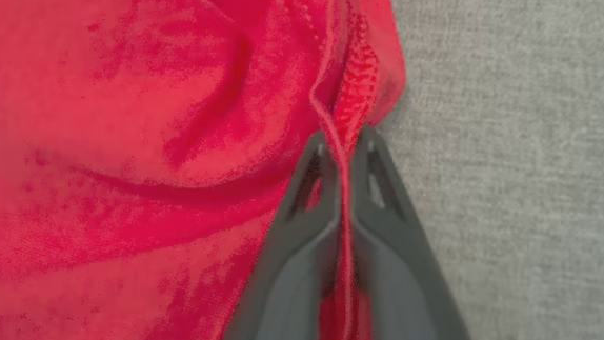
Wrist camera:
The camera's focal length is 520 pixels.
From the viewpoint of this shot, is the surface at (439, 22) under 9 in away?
Yes

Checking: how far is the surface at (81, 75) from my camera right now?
The surface at (81, 75) is at a depth of 10.5 cm.

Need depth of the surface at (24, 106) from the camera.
The estimated depth of the surface at (24, 106) from the camera is 10.3 cm.

